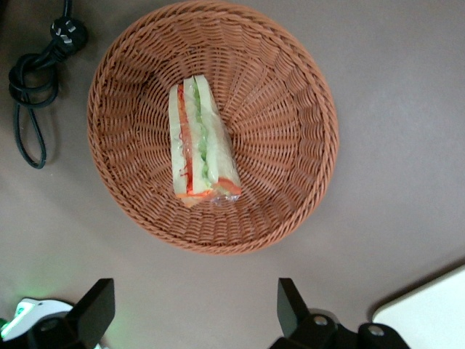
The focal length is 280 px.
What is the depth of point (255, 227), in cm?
36.8
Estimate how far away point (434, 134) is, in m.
0.328
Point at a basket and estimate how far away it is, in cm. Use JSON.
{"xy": [290, 174], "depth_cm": 36.2}
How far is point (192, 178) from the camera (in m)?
0.262
